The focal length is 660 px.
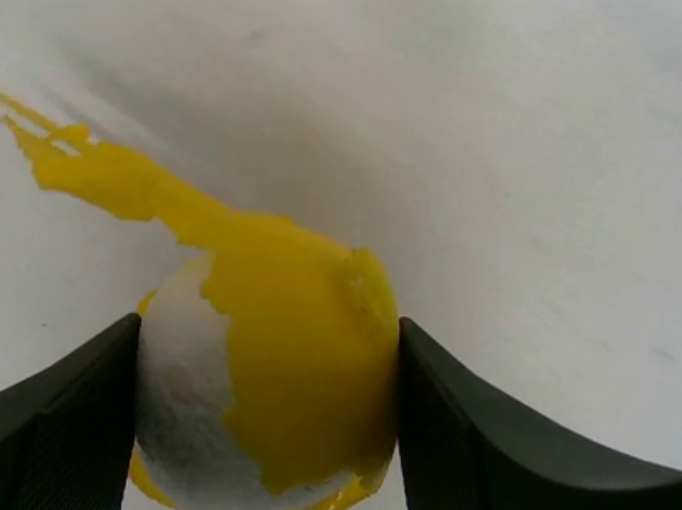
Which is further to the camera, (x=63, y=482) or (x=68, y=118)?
(x=68, y=118)

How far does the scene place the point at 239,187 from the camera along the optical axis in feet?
0.672

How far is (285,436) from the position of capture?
114mm

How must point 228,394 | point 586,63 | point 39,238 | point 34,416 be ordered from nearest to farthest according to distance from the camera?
point 34,416 → point 228,394 → point 586,63 → point 39,238

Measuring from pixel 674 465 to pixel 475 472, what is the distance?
193 millimetres

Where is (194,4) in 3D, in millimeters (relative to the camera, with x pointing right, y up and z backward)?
(-41, 71, -183)

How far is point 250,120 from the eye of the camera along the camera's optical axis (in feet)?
0.641

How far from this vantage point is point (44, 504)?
8.6 centimetres

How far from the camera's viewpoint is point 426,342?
0.127m

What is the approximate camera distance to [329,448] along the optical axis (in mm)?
118

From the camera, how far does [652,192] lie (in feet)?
0.639

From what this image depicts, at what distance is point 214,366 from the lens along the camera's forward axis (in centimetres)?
11.3

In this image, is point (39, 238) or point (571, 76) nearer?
point (571, 76)

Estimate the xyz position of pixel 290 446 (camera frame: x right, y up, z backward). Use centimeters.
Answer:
(-0.9, -3.4, -11.5)

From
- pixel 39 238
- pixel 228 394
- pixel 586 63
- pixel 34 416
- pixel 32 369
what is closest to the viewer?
pixel 34 416

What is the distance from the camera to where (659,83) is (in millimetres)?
182

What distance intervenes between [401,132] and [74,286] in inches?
4.90

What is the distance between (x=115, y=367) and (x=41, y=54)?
121mm

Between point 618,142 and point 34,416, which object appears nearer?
point 34,416

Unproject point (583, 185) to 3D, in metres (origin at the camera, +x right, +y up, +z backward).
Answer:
(0.070, 0.020, -0.195)

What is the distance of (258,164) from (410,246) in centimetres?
5.3

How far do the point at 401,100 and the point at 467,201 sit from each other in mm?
36

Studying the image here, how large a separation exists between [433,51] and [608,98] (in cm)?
5.0
